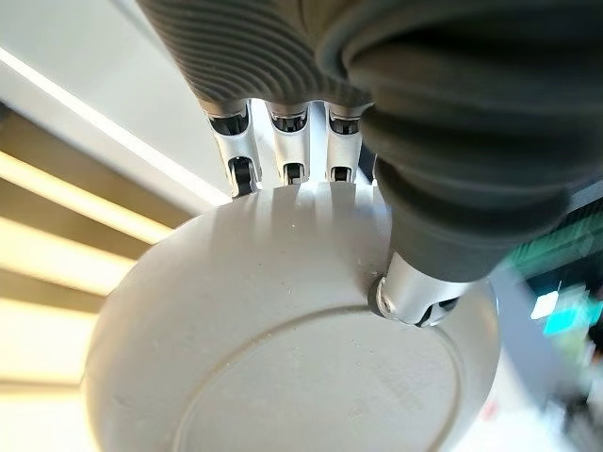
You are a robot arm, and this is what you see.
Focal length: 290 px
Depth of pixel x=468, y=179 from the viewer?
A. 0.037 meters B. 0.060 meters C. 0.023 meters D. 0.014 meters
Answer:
B
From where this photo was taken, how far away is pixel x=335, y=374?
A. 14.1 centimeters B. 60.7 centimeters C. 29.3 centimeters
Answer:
A
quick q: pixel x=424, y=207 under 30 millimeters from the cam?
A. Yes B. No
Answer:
B
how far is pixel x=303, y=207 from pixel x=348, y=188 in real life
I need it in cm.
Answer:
2.0 centimeters.
